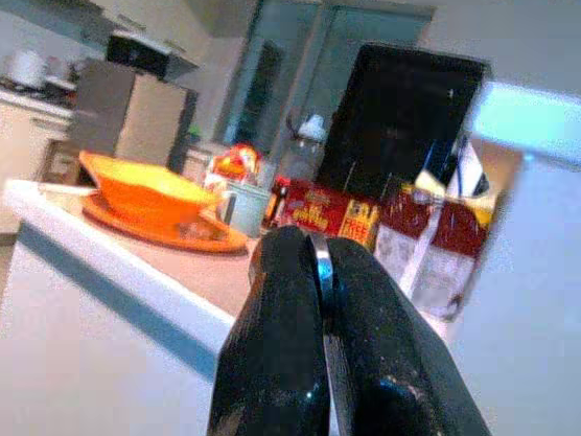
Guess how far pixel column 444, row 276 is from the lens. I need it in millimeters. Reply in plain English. Pixel column 444, row 276 has a depth from the camera of 541 millimeters.
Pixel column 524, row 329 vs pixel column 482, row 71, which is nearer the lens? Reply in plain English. Pixel column 524, row 329 and pixel column 482, row 71 differ in depth, and the closer of them is pixel column 524, row 329.
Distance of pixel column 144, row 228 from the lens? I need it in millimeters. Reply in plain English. The scene depth at pixel column 144, row 228 is 494 millimeters.
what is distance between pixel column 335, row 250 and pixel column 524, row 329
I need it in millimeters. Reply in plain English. The actual distance between pixel column 335, row 250 and pixel column 524, row 329 is close to 158 millimeters.
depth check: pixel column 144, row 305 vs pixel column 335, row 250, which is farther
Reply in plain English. Of pixel column 144, row 305 and pixel column 335, row 250, the one sitting further away is pixel column 144, row 305.
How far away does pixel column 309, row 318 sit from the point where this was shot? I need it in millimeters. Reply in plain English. Looking through the camera, pixel column 309, row 318 is about 64 millimeters away.
